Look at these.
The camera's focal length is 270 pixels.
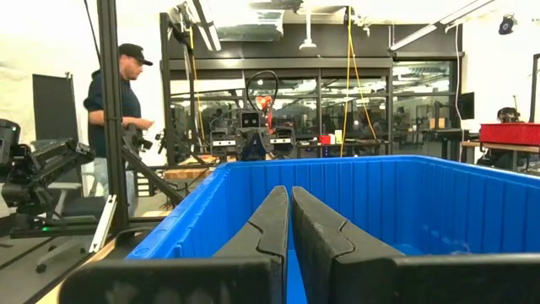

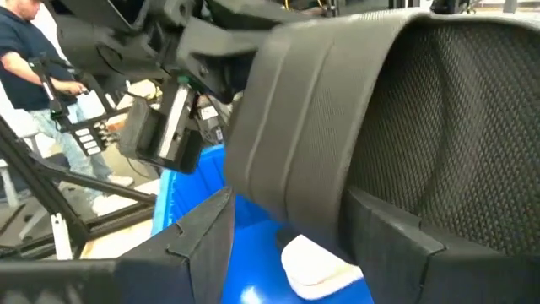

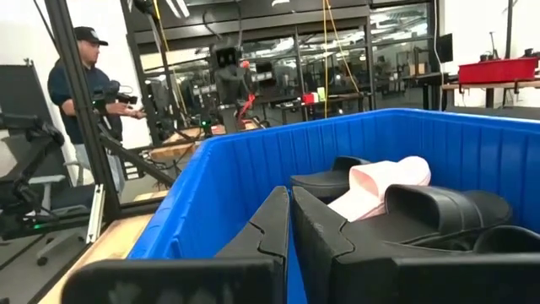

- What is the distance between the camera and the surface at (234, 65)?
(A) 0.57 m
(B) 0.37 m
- (A) 0.57 m
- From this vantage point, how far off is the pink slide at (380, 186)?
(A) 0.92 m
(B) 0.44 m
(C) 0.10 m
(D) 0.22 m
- (B) 0.44 m
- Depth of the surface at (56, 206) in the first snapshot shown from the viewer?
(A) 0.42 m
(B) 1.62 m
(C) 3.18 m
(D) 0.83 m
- (D) 0.83 m
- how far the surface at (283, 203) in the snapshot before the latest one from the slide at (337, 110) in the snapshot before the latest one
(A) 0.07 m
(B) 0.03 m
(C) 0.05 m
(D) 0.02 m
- (C) 0.05 m
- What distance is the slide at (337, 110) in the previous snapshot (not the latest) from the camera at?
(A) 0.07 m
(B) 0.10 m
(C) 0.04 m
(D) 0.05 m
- (B) 0.10 m
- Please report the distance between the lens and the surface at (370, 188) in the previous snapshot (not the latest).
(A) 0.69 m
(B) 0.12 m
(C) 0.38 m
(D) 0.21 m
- (B) 0.12 m
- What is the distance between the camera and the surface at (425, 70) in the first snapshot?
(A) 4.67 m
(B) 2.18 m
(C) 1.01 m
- (A) 4.67 m
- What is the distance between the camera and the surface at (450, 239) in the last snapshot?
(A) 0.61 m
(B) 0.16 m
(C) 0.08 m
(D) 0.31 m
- (D) 0.31 m
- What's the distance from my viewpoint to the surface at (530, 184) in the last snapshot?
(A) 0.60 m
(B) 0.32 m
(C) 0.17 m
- (B) 0.32 m
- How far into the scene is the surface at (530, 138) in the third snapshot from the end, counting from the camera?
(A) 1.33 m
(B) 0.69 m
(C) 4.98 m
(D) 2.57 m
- (D) 2.57 m
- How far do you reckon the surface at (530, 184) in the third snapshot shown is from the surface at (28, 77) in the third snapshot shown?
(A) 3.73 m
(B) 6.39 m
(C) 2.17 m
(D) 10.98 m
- (A) 3.73 m
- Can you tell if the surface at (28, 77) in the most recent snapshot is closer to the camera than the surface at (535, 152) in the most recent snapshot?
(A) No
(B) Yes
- (A) No
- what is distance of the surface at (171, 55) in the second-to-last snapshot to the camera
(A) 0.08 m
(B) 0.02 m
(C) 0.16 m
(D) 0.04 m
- (C) 0.16 m
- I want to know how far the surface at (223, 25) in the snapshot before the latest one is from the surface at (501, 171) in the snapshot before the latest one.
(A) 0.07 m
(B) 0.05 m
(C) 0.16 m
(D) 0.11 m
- (C) 0.16 m
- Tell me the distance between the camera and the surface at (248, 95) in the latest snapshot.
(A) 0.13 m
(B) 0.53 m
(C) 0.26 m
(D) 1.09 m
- (B) 0.53 m
